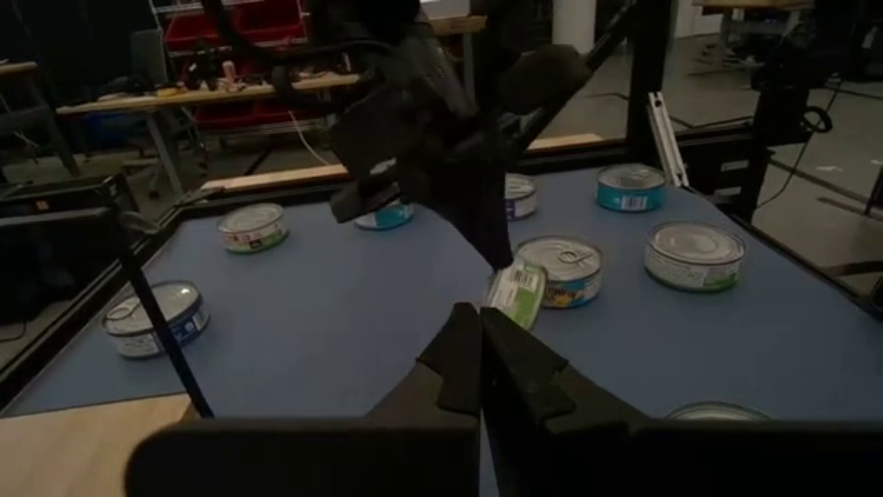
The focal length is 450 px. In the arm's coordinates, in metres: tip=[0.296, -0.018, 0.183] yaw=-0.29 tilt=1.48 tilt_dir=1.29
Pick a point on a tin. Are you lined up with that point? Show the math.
Tin: at (569, 257)
Going straight down, the gripper lands: below the picture
Error right in the picture ~ 0.096 m
Error up in the picture ~ 0.294 m
Picture right, in the arm's axes = (cos(yaw), sin(yaw)) = (cos(-0.29), sin(-0.29)) = (0.958, -0.286)
Picture up, in the arm's axes = (-sin(yaw), cos(yaw)) = (0.286, 0.958)
Move = error right * picture right + error up * picture up = 0.096 * (0.958, -0.286) + 0.294 * (0.286, 0.958) = (0.176, 0.254) m
Goal = tip + move = (0.296, -0.018) + (0.176, 0.254) = (0.472, 0.236) m
Length of the move = sqrt(0.176**2 + 0.254**2) = 0.309 m
Lined up (within 0.02 m)? 0.309 >= 0.02, so no
